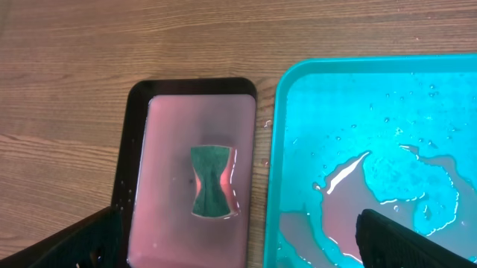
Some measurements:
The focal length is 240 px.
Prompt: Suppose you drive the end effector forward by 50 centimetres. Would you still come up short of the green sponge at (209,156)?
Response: no

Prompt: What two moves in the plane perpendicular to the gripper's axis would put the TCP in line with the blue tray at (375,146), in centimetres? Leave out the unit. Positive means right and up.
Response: 16.3, -6.7

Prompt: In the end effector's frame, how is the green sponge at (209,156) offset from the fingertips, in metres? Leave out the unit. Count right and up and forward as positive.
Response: -0.037, -0.086, 0.190

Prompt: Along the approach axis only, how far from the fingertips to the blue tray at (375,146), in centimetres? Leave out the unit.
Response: 18.2

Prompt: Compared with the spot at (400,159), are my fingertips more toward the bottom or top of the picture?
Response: bottom

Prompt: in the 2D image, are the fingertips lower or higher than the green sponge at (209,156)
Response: lower

